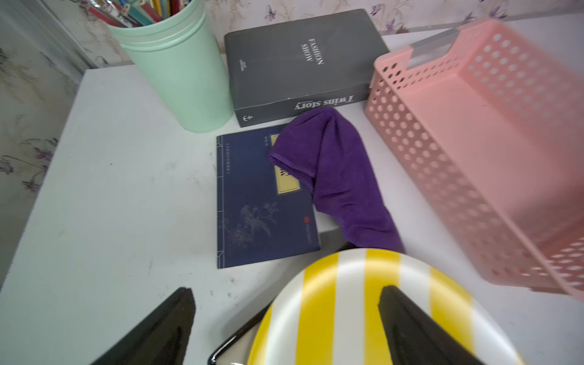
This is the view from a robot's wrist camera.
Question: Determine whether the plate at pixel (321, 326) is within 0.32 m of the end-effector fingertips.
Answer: Yes

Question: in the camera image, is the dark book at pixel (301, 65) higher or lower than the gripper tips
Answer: Higher

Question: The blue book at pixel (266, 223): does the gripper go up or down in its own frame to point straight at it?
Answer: Down

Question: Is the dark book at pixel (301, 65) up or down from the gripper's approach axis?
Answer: Up

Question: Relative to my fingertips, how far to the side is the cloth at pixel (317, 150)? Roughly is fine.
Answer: Right: 4 cm

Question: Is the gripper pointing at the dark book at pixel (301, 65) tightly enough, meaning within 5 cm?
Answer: No

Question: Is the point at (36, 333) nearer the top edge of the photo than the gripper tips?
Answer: No

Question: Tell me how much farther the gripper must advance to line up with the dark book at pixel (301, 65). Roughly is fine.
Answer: Roughly 32 cm

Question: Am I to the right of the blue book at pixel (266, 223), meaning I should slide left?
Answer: Yes

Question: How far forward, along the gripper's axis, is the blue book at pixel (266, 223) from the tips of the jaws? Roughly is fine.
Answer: Roughly 15 cm

